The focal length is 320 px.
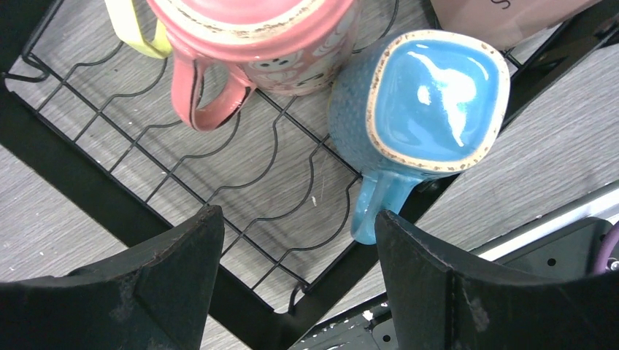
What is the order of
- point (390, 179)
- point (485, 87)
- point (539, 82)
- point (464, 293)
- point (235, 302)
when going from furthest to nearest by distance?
point (235, 302) → point (539, 82) → point (390, 179) → point (485, 87) → point (464, 293)

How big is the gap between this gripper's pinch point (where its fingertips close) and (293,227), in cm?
11.3

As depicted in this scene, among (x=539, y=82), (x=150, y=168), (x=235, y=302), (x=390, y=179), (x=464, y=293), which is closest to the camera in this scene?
(x=464, y=293)

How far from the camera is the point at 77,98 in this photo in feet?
0.850

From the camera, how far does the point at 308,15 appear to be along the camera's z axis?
103 mm

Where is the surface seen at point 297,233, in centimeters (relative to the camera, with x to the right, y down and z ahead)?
(-0.7, 4.5, 26.1)

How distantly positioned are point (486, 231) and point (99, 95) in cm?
33.2

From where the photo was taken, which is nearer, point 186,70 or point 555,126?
point 186,70

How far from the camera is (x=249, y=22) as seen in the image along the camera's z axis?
0.104 metres

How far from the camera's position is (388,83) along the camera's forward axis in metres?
0.113

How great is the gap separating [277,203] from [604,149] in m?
0.251

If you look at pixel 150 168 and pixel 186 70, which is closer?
pixel 186 70

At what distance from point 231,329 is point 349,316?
108 millimetres

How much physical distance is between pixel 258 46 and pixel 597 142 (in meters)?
0.266

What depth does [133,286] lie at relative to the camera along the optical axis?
0.071 m

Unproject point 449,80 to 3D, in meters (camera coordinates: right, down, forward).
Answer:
(0.051, -0.035, 0.111)

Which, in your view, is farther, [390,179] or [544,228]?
[544,228]

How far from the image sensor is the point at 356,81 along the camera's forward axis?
0.130 meters

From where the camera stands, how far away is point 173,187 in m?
0.264

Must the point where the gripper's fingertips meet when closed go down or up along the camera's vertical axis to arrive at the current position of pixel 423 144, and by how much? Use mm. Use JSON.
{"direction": "up", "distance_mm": 31}

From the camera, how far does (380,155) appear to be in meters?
0.121

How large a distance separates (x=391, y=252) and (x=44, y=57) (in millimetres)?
309

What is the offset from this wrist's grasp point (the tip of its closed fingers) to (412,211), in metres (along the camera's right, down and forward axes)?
(0.068, 0.002, 0.041)

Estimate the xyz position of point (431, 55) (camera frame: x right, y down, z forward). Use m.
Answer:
(0.044, -0.044, 0.110)

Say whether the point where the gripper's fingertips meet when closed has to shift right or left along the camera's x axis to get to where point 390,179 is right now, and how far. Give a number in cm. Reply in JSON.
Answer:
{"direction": "right", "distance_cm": 3.9}

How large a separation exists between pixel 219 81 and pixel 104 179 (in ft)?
0.369

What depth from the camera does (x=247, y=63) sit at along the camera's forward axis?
115mm
